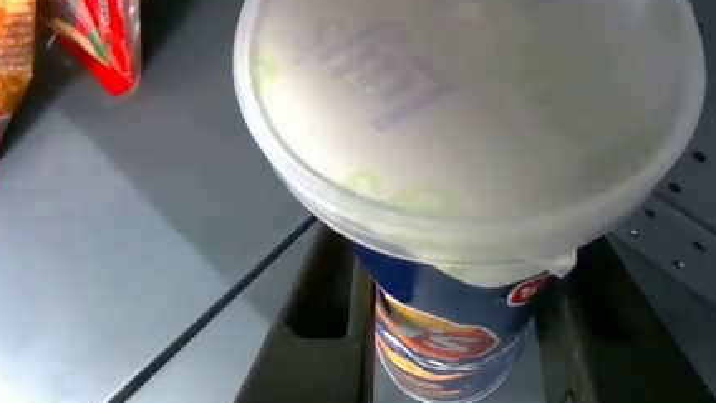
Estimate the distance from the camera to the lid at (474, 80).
0.069 meters
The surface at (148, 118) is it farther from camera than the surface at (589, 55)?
yes
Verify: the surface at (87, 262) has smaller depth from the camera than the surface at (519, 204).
no
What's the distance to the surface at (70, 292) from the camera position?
0.309 meters
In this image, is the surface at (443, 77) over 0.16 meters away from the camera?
no
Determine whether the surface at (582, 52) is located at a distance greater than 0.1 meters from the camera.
no
